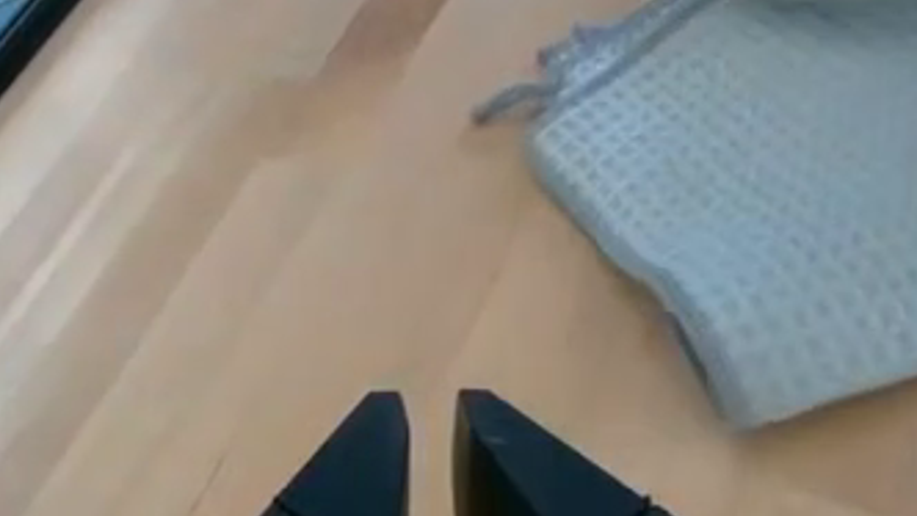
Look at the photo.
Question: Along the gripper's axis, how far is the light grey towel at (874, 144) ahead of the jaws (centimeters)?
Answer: Approximately 18.0 cm.

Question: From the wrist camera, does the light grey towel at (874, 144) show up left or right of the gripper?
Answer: Right, no doubt.

